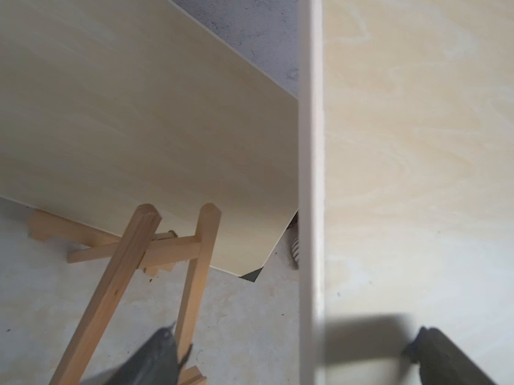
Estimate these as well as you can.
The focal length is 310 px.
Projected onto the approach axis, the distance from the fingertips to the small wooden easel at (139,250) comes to 15 centimetres.
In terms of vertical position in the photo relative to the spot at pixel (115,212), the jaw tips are further down.
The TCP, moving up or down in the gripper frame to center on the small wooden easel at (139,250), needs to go 10 centimetres down.
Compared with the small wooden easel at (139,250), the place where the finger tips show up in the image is lower.
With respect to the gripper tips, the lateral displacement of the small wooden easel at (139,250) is 13 centimetres to the left.
